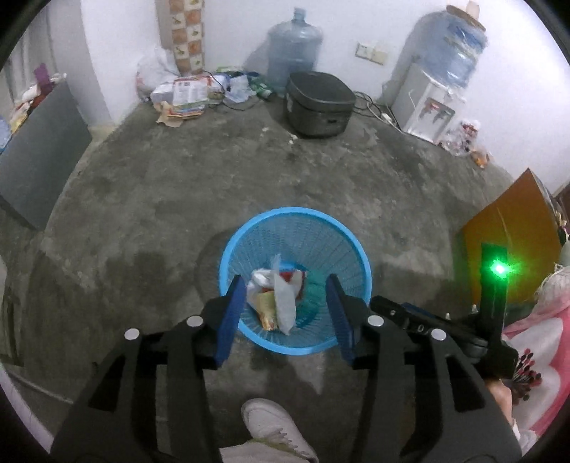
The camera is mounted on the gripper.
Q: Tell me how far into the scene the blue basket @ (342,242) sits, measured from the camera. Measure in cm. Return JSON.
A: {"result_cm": 40.4}
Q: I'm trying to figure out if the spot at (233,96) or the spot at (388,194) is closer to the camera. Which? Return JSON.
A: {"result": "spot at (388,194)"}
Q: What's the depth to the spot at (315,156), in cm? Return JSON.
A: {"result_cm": 77.6}
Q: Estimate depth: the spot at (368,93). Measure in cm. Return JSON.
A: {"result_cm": 106.5}
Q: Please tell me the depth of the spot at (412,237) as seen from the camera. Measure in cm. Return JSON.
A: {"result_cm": 66.2}
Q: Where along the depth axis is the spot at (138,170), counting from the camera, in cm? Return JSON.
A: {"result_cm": 66.8}
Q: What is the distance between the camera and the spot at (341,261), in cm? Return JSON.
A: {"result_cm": 42.6}
